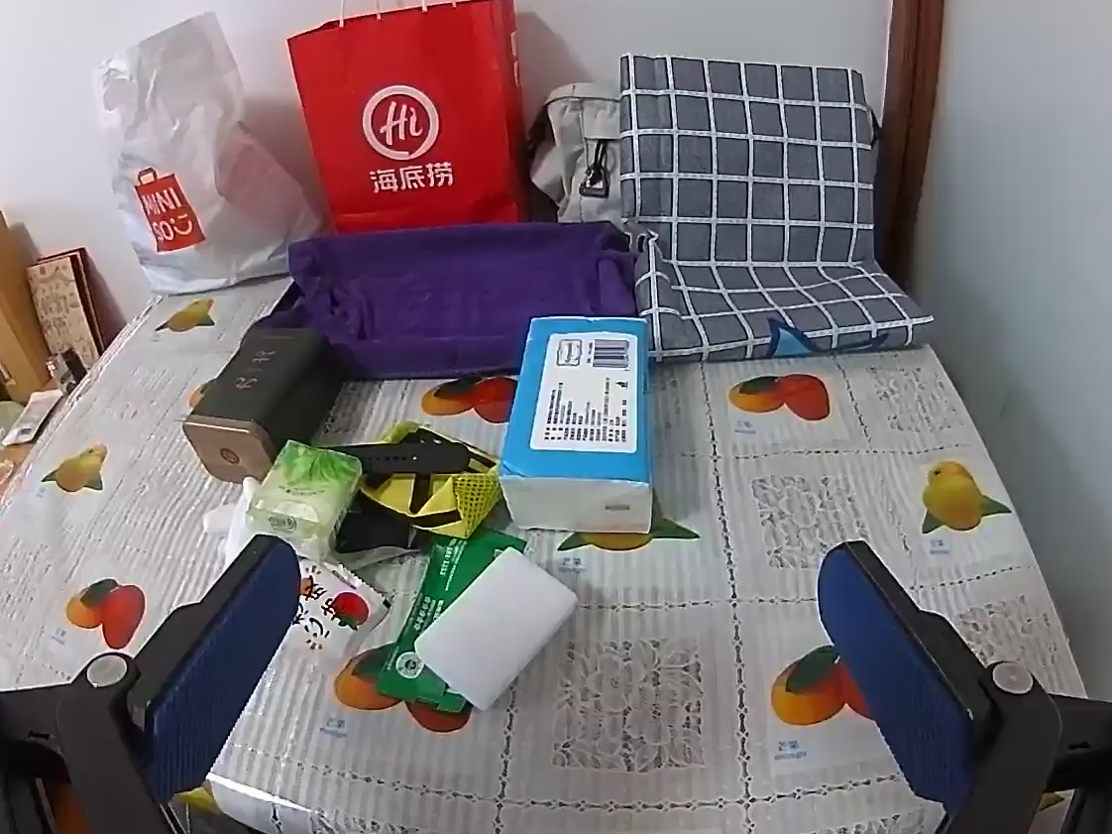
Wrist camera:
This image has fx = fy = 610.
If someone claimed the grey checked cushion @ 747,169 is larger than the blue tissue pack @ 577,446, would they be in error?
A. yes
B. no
B
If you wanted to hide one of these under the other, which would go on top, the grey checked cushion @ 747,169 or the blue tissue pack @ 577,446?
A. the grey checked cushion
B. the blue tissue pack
A
